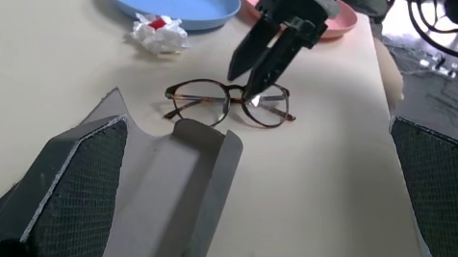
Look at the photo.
Looking at the picture, what's the actual width of the crumpled white wad at 159,35 in m?
It's about 0.044 m across.

